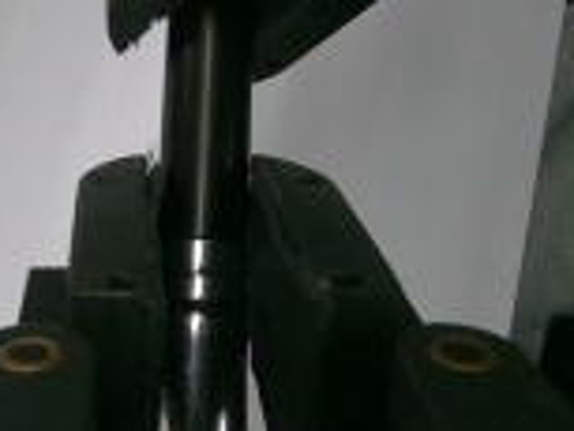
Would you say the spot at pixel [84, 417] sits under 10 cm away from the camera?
Yes
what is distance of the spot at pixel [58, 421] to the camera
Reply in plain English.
Maybe 6.1 cm.
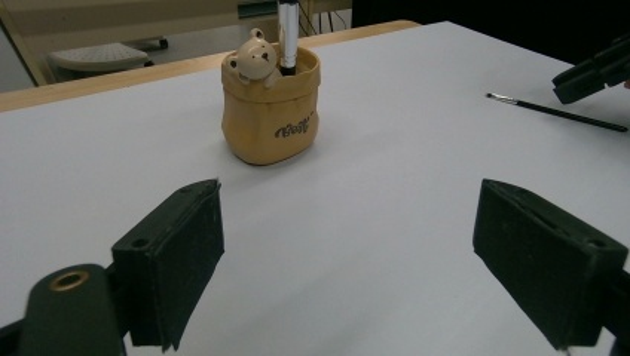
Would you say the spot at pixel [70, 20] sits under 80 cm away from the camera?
No
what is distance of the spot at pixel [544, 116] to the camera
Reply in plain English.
Maybe 37.5 cm.
